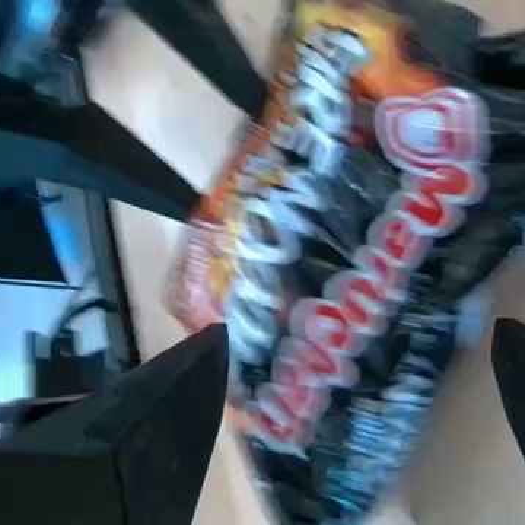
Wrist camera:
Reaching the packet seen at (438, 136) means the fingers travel 1 centimetre to the right, 5 centimetres up and 0 centimetres forward.
